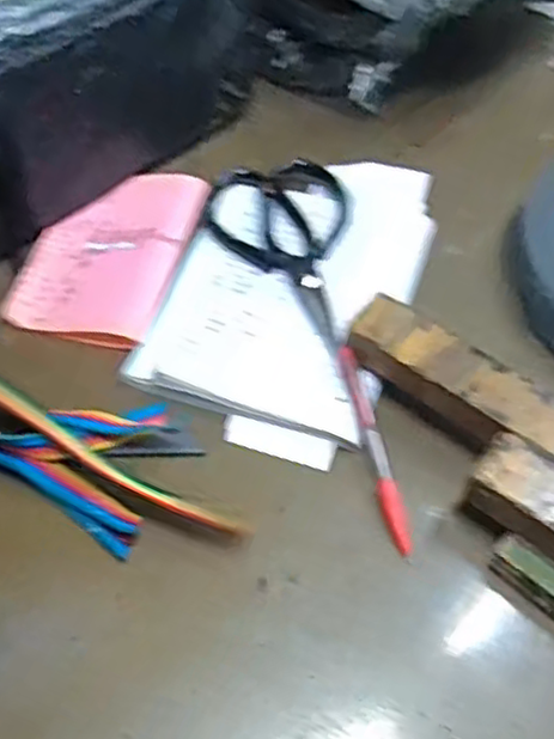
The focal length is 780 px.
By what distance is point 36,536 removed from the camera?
0.42 metres

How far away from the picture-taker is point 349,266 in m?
0.55

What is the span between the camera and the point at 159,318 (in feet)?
1.70

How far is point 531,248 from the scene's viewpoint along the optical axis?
1.813 feet

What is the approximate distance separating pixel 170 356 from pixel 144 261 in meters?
0.09

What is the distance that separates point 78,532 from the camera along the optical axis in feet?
1.39

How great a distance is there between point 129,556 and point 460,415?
0.21 m

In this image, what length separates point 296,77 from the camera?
680 millimetres

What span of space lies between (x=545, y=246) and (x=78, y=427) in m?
0.33

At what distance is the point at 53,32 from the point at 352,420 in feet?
0.95

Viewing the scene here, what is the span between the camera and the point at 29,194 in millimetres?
534

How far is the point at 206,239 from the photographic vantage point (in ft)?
1.85

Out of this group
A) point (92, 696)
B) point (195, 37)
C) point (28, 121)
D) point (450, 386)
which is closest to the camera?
point (92, 696)

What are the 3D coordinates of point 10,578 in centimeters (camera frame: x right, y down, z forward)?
(-14.6, 11.4, 40.9)

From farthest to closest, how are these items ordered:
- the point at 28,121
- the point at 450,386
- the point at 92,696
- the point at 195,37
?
the point at 195,37 → the point at 28,121 → the point at 450,386 → the point at 92,696

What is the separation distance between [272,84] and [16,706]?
51.8 centimetres

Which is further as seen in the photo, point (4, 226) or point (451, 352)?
point (4, 226)

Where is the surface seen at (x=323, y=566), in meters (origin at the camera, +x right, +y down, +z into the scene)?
(0.026, 0.109, 0.424)

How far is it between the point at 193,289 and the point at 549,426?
23.9cm

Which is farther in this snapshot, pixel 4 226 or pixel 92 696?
pixel 4 226

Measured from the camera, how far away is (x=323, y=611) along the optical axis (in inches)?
16.09

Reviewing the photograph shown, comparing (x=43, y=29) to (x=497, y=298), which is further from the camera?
(x=497, y=298)

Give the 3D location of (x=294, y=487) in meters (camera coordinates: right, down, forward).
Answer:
(0.010, 0.070, 0.453)
